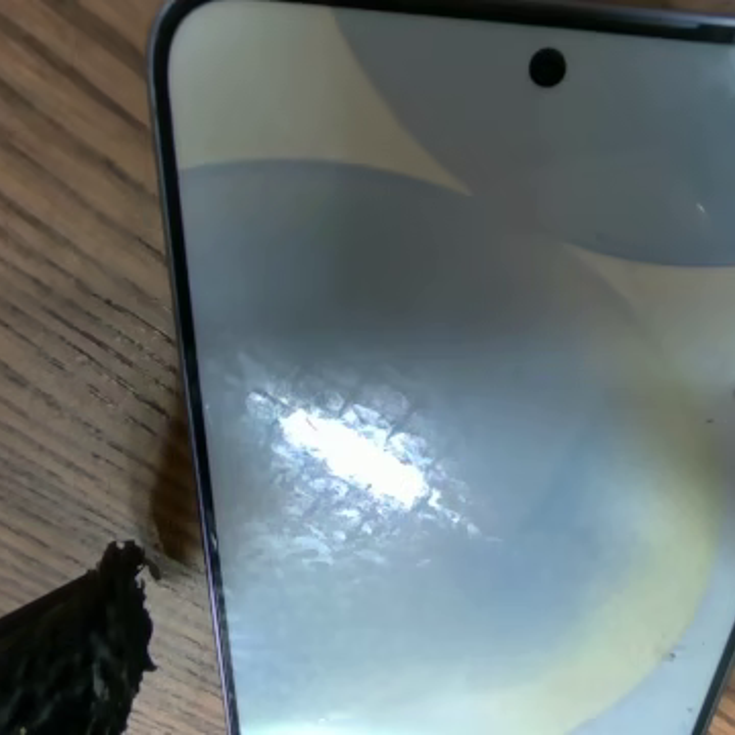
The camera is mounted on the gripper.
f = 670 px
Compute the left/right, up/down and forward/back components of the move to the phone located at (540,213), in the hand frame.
right by 8 millimetres, then up by 57 millimetres, then back by 3 millimetres

